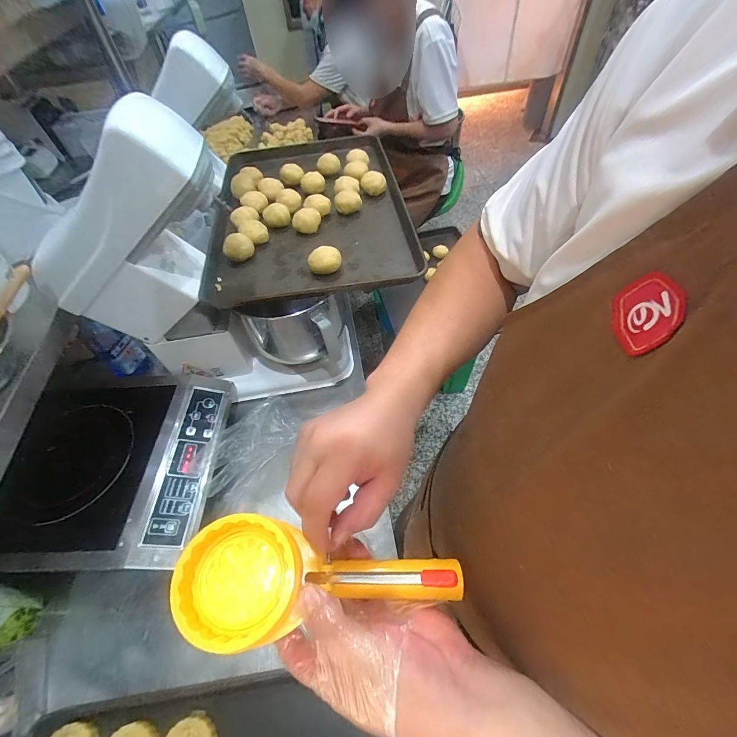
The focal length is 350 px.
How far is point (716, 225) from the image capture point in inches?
6.45

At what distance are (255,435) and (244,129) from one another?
6.155 ft

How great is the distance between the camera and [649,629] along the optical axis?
0.171 meters

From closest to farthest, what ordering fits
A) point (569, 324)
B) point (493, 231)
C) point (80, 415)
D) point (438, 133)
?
point (569, 324) < point (493, 231) < point (80, 415) < point (438, 133)

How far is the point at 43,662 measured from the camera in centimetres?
56.3

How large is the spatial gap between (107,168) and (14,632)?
71.0 centimetres

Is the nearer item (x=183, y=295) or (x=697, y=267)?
(x=697, y=267)

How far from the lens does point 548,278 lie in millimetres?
266

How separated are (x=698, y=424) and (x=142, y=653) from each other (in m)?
0.756

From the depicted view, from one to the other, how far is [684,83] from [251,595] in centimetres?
40.3

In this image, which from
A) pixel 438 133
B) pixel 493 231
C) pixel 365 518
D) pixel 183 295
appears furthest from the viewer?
pixel 438 133

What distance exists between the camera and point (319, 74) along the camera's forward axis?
6.129 feet

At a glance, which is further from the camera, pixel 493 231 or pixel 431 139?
pixel 431 139

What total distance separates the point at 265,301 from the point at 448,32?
1.179 m

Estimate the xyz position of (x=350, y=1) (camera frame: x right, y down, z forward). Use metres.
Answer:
(-0.078, -1.602, 1.530)

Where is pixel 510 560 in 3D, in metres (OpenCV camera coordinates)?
(0.100, 0.136, 0.247)

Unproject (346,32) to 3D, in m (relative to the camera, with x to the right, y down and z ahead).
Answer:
(-0.101, -1.533, 1.598)

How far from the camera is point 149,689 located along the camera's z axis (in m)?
0.517

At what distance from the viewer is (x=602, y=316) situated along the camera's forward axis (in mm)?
211

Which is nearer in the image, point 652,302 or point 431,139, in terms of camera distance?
point 652,302

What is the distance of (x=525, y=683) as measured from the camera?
0.784 feet

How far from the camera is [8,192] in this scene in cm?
62.1

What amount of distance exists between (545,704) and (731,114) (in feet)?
1.147
